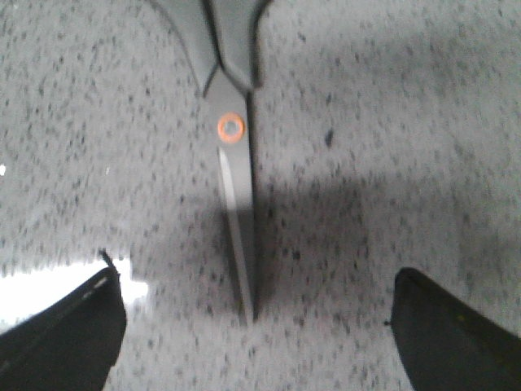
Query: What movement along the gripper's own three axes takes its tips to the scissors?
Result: Left: 0.02 meters / up: 0.07 meters / forward: 0.08 meters.
